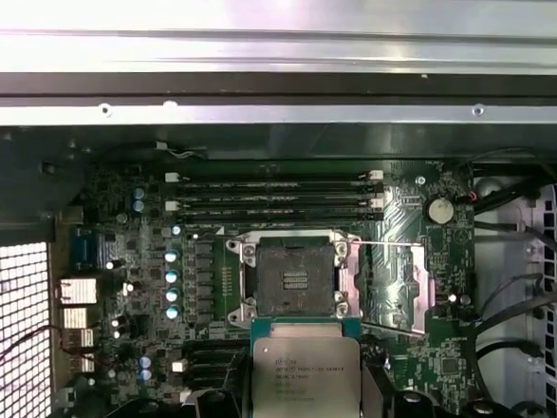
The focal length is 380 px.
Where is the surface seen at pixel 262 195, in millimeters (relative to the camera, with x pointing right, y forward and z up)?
(-12, 287, 10)

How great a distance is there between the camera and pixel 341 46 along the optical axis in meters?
0.313

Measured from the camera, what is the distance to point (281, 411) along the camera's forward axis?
0.481ft

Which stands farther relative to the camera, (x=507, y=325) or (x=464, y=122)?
(x=507, y=325)

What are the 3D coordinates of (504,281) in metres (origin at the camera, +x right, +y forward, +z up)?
(0.191, 0.310, -0.061)

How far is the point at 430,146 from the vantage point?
25.0 cm

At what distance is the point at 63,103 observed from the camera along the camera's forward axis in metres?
0.135

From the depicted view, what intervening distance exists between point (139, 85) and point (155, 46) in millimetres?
196

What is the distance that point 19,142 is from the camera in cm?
15.5

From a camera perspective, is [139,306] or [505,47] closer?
[139,306]

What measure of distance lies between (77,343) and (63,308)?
3.1cm

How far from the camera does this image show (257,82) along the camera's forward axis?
0.450 feet

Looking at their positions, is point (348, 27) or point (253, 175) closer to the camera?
point (253, 175)

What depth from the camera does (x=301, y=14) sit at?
0.312 metres

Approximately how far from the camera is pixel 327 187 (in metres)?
0.288

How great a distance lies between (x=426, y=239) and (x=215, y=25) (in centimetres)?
24.1

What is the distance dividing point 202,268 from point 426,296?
15.9cm

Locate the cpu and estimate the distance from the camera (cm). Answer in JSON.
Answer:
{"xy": [306, 371], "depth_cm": 14.7}
